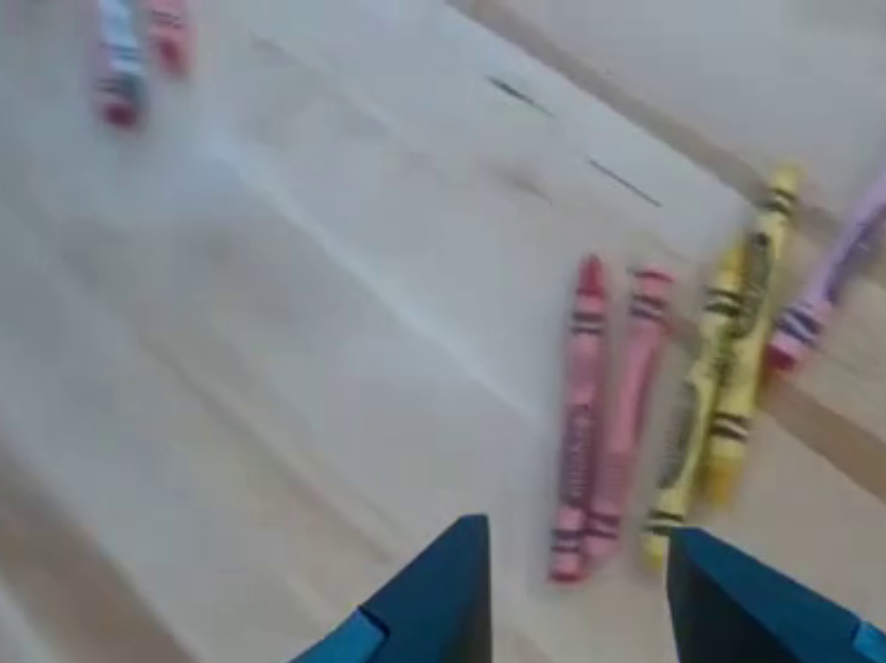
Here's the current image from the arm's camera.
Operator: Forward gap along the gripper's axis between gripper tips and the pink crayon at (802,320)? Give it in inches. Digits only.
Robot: 3.9
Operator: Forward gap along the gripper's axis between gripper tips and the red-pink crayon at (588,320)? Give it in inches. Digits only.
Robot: 4.6
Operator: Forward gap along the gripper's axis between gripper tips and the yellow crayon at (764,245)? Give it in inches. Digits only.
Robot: 4.4
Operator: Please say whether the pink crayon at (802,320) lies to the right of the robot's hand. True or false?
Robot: true
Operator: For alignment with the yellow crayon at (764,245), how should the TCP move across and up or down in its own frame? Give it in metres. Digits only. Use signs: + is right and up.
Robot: [+0.053, +0.028]
